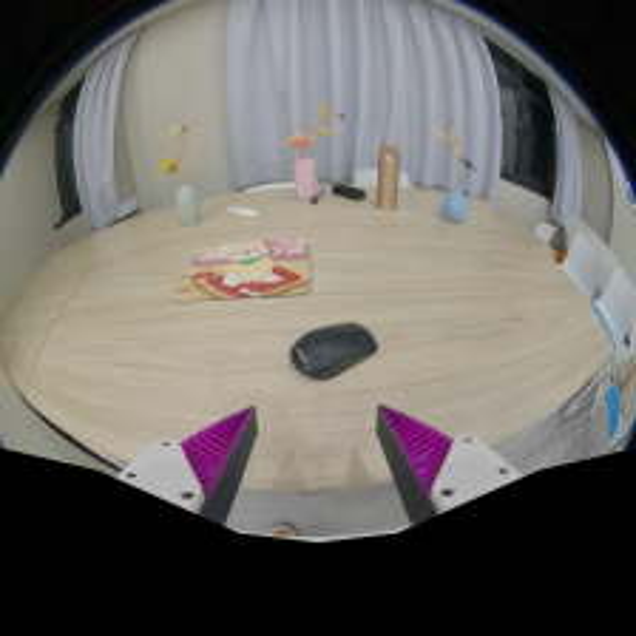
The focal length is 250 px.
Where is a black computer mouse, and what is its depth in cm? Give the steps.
Pixel: (327, 353)
Edge pixels: (296, 367), (367, 331)
Size in the image = sqrt((367 - 296)^2 + (367 - 331)^2) = 80 px
Real size: about 9.9 cm
Depth = focal length * real size / size in the image = 250 * 9.9 / 80 = 30.9 cm
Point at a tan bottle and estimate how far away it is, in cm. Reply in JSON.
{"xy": [390, 154], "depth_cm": 57.7}
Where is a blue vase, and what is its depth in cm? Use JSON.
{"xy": [452, 208], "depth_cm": 62.0}
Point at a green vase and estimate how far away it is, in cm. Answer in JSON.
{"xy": [185, 197], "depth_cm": 58.6}
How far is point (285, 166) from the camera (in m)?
1.17
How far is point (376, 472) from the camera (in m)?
0.20
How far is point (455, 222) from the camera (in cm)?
65.5
